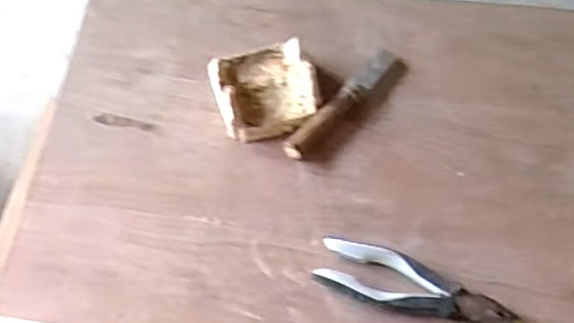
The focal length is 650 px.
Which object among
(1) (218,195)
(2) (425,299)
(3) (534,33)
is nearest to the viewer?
(2) (425,299)

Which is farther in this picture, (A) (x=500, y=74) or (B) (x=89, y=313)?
(A) (x=500, y=74)

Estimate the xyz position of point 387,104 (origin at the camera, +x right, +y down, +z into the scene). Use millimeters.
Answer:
(117, -67, 752)

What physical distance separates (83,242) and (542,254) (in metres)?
0.476

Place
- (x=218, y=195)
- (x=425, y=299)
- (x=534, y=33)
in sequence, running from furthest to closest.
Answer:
(x=534, y=33) > (x=218, y=195) > (x=425, y=299)

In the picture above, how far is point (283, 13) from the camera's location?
812mm

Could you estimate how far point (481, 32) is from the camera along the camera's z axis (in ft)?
2.595

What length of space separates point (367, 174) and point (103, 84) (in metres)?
0.322

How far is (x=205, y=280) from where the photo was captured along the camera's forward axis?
66.2cm

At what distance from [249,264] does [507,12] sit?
0.449 metres

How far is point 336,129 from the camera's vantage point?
729 millimetres

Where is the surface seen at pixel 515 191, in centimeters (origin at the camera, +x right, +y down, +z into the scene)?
(25.0, 3.2, 70.2)

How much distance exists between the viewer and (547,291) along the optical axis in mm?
644

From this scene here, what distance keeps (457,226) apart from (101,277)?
1.219ft

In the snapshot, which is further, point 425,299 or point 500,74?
point 500,74

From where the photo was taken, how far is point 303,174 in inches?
28.06

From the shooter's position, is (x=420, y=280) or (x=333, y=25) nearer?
(x=420, y=280)

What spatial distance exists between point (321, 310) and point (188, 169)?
21.3 centimetres

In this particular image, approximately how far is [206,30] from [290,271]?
1.072ft

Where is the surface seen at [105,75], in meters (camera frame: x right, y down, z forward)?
(-0.212, -0.100, 0.767)

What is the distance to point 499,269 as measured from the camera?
657mm

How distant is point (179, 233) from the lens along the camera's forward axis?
687mm

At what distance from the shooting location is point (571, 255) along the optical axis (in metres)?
0.662
